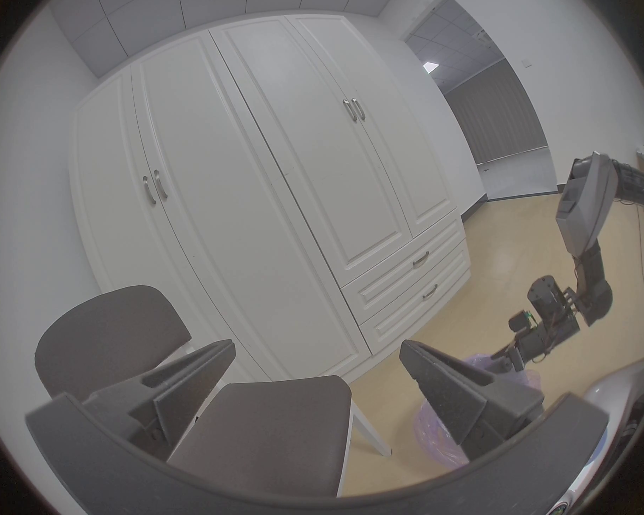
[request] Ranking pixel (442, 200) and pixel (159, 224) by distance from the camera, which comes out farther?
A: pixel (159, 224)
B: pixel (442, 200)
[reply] B
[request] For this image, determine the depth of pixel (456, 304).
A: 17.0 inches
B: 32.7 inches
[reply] B
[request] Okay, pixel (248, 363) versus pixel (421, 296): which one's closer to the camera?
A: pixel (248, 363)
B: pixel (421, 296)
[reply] A
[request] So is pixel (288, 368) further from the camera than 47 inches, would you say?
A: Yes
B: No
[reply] B
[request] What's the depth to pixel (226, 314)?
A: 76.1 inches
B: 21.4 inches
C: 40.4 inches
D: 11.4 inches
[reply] B
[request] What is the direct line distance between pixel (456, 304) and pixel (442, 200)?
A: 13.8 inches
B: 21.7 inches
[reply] B
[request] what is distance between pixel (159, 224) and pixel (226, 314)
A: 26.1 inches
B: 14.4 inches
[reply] B
